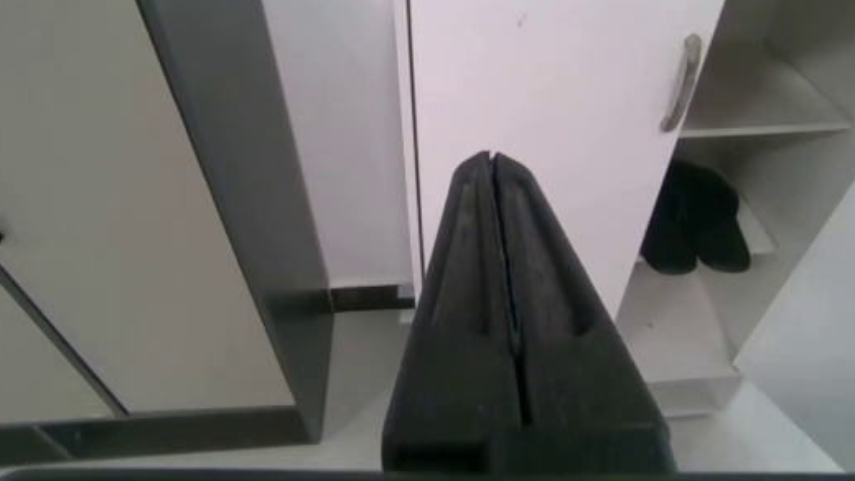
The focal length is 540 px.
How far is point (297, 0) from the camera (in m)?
0.611
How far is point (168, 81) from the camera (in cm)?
39.7
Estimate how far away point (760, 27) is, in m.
0.641
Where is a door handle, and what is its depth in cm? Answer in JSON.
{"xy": [692, 42], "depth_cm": 40.0}
